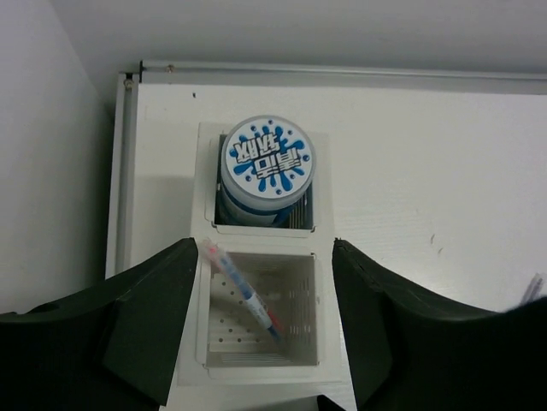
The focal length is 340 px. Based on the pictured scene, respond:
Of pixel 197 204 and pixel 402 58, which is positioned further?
pixel 402 58

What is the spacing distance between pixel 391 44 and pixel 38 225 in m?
0.505

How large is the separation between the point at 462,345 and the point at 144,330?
7.9cm

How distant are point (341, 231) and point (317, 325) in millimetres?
179

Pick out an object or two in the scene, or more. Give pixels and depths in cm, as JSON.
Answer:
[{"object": "pink cap", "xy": [212, 250], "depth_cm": 23.1}, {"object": "white container", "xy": [329, 342], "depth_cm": 22.6}, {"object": "blue-capped jar", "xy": [267, 159], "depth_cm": 22.3}]

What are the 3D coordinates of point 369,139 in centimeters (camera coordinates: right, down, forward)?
(12.2, -8.7, 43.9)

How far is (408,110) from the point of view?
0.464m

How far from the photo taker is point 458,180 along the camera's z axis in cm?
43.9

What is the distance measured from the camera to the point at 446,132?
462 mm

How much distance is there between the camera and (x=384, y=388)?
80 mm

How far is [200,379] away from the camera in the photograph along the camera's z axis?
0.207 m

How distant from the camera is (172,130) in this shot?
0.399 metres

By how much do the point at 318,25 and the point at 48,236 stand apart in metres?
0.418

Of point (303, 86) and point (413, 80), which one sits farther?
point (413, 80)

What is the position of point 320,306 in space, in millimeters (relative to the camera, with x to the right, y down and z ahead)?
(31, 70, 232)

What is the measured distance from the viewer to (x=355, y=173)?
0.420 m

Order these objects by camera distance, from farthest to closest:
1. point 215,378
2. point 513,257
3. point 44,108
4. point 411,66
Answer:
point 411,66 → point 513,257 → point 44,108 → point 215,378

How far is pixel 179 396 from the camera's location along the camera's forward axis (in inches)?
12.35
